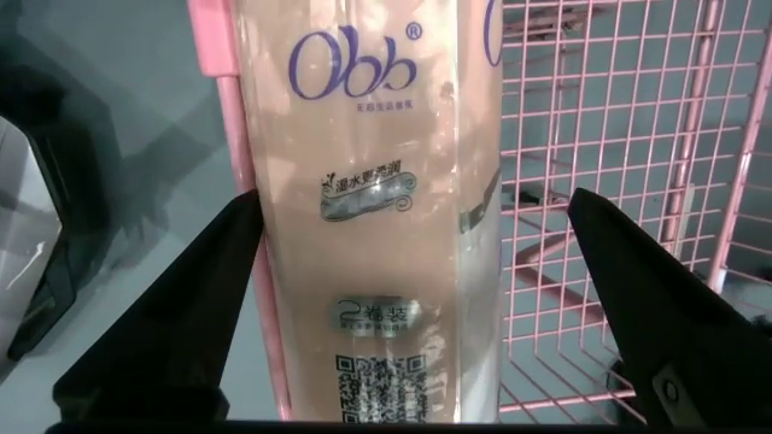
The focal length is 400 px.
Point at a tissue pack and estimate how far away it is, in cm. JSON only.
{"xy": [361, 217], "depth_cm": 9.9}
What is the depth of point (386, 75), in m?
0.091
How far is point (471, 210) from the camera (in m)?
0.105
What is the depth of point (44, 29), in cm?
69.5
